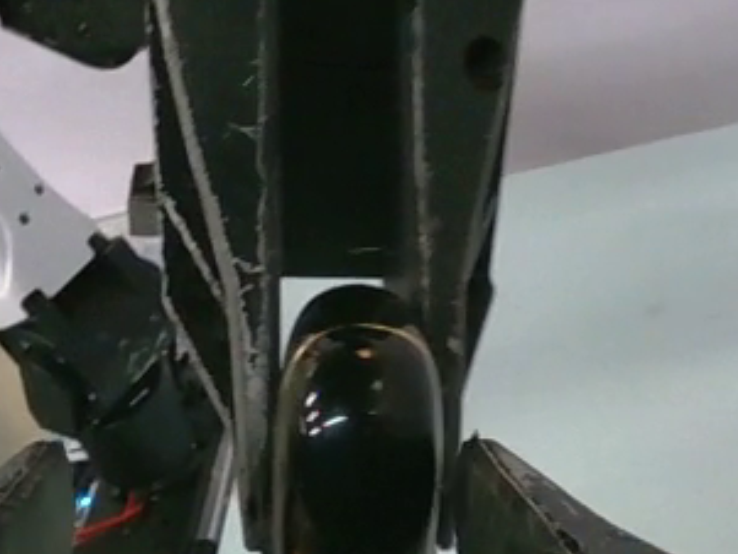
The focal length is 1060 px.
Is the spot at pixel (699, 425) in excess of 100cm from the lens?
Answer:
No.
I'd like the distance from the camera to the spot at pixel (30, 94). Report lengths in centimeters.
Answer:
83cm.
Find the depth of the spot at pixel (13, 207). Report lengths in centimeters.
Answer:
50cm.
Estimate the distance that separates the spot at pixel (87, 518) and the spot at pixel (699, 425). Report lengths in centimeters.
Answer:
33cm.
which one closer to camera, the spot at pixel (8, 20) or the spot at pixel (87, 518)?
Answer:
The spot at pixel (8, 20).
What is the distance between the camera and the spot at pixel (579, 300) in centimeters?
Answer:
62cm.
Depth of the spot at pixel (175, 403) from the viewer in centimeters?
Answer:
58cm.
